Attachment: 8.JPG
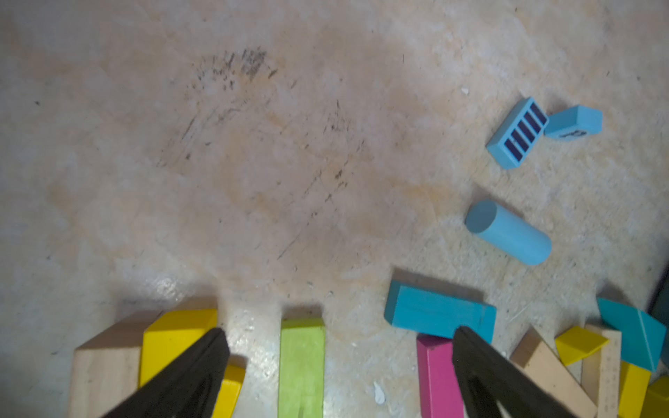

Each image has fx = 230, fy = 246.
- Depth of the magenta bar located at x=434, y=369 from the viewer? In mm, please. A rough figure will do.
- 175mm.
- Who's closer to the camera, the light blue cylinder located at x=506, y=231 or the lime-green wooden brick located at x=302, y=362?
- The lime-green wooden brick is closer to the camera.
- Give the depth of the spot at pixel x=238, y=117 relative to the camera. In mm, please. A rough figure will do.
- Looks like 165mm.
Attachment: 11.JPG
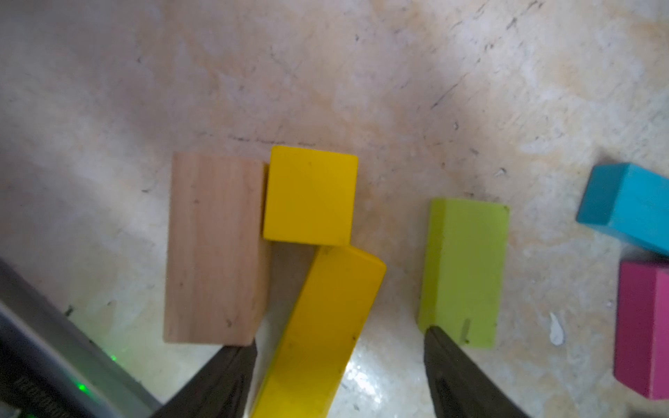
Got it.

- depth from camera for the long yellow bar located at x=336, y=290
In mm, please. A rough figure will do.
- Its depth is about 96mm.
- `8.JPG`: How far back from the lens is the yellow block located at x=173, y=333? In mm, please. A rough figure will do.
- I'd estimate 125mm.
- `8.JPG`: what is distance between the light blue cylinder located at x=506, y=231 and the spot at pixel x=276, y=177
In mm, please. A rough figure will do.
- About 177mm apart.
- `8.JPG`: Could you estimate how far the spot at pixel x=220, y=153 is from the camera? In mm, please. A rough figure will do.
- About 161mm.
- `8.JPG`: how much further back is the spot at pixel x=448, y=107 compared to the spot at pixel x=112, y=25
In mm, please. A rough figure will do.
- Depth difference is 55mm.
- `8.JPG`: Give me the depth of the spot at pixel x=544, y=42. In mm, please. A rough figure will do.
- Roughly 233mm from the viewpoint.
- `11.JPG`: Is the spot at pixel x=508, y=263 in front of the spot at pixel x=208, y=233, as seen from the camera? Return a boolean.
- false
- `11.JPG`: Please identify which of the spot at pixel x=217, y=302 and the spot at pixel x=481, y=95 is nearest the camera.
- That's the spot at pixel x=217, y=302.
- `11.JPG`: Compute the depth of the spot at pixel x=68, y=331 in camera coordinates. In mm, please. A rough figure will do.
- Around 101mm.
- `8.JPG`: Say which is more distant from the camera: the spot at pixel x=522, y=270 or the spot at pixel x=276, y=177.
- The spot at pixel x=522, y=270, I'd say.
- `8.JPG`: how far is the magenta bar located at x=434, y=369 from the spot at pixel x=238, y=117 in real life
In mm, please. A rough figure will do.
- ~223mm
